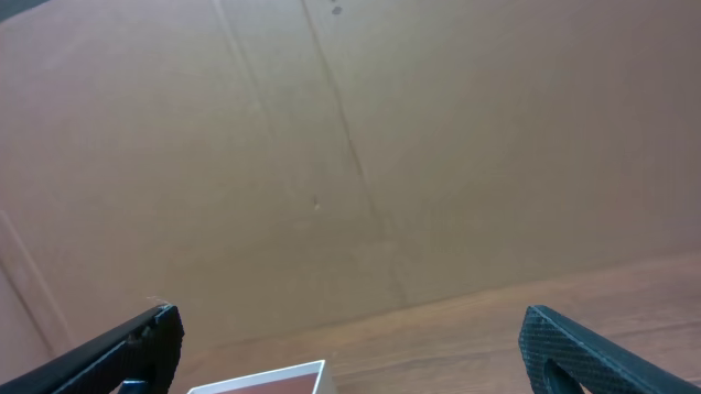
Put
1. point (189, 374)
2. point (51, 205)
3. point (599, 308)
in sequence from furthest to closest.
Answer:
1. point (51, 205)
2. point (189, 374)
3. point (599, 308)

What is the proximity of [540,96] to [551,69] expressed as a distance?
39 millimetres

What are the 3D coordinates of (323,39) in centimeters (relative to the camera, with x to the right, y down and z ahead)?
(-4.5, -26.1, 58.6)

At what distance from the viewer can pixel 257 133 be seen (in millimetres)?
645

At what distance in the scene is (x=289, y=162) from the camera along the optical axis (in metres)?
0.646

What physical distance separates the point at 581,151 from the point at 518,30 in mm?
206

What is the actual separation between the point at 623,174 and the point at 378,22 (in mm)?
440

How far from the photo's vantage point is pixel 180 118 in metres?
0.670

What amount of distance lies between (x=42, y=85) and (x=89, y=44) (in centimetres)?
15.0

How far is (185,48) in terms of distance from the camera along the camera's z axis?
0.637m

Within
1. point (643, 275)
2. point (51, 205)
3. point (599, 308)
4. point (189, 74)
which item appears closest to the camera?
point (599, 308)

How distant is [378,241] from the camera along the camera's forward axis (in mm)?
645

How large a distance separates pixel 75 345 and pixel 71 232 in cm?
29.4

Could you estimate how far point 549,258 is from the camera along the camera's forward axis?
0.589 m

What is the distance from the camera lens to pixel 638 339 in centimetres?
41.7

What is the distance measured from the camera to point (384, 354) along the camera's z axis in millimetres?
553

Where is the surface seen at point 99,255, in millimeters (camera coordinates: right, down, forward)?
(-557, 131, 781)

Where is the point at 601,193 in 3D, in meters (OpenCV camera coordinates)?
(0.386, -0.006, 0.550)

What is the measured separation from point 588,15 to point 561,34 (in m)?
0.039

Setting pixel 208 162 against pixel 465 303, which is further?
pixel 208 162

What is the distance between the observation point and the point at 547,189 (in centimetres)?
56.6

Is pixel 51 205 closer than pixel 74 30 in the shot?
No

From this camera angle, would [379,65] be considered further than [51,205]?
No
